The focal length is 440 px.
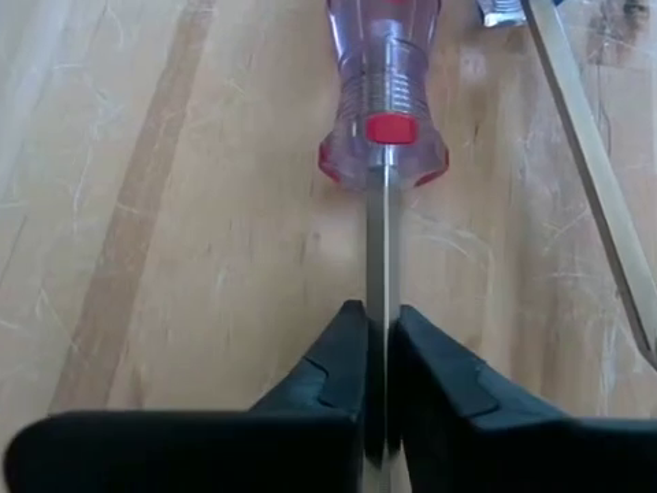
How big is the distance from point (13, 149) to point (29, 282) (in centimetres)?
3.6

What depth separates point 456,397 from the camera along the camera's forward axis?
6.2 centimetres

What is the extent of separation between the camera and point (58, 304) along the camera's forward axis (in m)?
0.104

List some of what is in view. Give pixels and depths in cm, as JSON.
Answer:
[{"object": "red-handled screwdriver", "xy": [386, 82], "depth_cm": 9.5}]

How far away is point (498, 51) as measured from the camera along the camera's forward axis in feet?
0.393

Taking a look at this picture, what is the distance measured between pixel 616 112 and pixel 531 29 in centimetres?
3.2

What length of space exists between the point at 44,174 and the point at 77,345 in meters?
0.044

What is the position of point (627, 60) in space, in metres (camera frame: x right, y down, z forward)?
(0.081, -0.050, 0.120)

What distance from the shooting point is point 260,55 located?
119mm

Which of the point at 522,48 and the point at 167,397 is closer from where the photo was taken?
the point at 167,397

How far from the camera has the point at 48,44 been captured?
119 millimetres

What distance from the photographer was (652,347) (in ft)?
0.337

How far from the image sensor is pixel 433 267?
0.349ft

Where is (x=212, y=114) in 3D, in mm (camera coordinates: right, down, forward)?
(-30, -34, 115)

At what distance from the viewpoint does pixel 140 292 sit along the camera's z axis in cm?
10.4

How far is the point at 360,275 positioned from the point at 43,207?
0.264 ft
